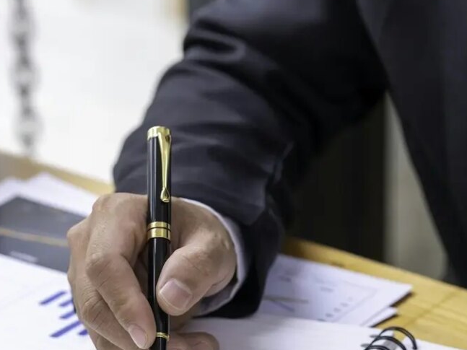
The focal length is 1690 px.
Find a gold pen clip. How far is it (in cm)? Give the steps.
Position in the image: (164, 156)
Opposite edges: (160, 126), (167, 201)
Span in the image = sqrt((167 - 160)**2 + (201 - 126)**2) = 75 px
Actual span ~ 3.8 cm
Distance = focal length * actual span / span in the image = 1690 * 3.8 / 75 = 85.6 cm
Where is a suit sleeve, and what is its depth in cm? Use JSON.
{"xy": [265, 82], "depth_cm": 98.5}
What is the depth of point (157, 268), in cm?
80.0
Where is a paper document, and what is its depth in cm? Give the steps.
Position in the image: (328, 293)
Opposite edges: (265, 286), (402, 298)
Span in the image = sqrt((402 - 265)**2 + (298 - 286)**2) = 138 px
Actual span ~ 7.3 cm
Distance = focal length * actual span / span in the image = 1690 * 7.3 / 138 = 89.4 cm
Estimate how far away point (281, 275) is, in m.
0.921
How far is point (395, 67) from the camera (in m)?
0.989
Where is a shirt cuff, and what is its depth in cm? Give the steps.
Position in the image: (241, 265)
Opposite edges: (221, 307), (227, 217)
Span in the image = sqrt((227 - 221)**2 + (307 - 217)**2) = 90 px
Actual span ~ 4.6 cm
Distance = focal length * actual span / span in the image = 1690 * 4.6 / 90 = 86.4 cm
